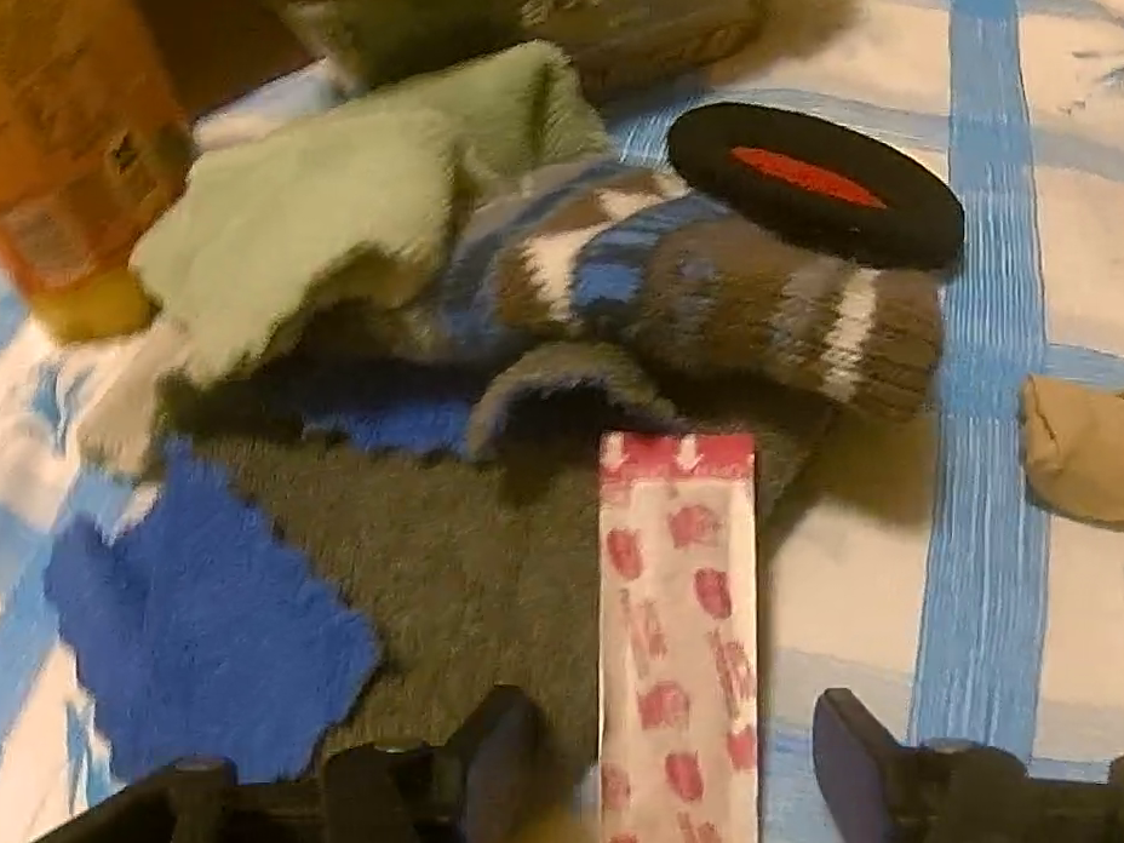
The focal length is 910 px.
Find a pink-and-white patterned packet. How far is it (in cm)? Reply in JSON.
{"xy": [680, 525], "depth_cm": 17.1}
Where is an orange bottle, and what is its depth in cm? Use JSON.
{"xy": [74, 126], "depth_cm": 21.0}
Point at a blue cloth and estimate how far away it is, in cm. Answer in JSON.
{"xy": [201, 629], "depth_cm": 18.0}
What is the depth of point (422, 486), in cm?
19.8
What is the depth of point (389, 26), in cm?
23.6
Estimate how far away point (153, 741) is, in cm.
17.0
